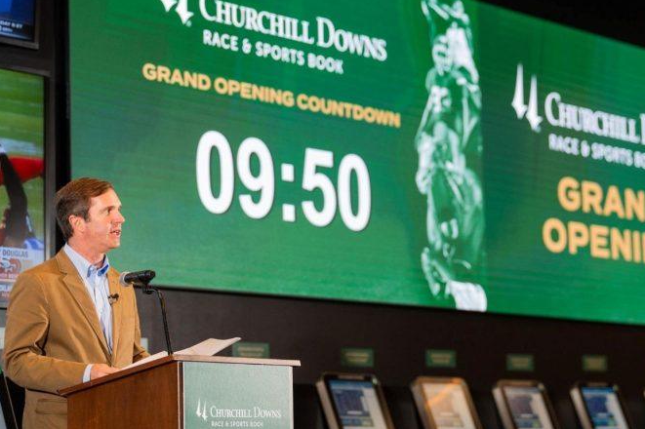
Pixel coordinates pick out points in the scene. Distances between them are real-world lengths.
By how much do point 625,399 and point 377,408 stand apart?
80.4 inches

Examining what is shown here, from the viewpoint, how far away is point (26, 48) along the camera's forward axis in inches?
193

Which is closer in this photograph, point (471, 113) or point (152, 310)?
point (152, 310)

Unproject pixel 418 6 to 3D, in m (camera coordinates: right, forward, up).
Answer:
(0.51, 6.40, 1.11)

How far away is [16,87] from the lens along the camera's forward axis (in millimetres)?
4811

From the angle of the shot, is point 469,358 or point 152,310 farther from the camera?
point 469,358

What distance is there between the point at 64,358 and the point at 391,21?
3136 mm

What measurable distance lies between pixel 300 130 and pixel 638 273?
8.37 feet

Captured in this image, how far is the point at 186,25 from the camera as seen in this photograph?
548 cm

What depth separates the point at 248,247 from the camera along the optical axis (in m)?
5.48

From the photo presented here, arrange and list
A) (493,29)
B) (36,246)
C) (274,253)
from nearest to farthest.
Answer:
(36,246) → (274,253) → (493,29)

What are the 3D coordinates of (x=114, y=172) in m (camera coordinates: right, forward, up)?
(-0.88, 5.07, 0.18)

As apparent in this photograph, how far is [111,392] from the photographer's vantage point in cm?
323

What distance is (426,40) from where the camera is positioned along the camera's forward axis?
21.0ft

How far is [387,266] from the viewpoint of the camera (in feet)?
19.5

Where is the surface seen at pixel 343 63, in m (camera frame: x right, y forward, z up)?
(0.11, 6.03, 0.76)

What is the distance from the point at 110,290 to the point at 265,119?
192 centimetres

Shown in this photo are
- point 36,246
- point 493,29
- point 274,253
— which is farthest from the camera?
point 493,29

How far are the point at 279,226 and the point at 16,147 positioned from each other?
136cm

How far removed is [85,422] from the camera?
3317mm

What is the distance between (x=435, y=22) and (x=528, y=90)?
0.77 meters

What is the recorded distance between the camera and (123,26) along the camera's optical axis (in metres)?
5.25
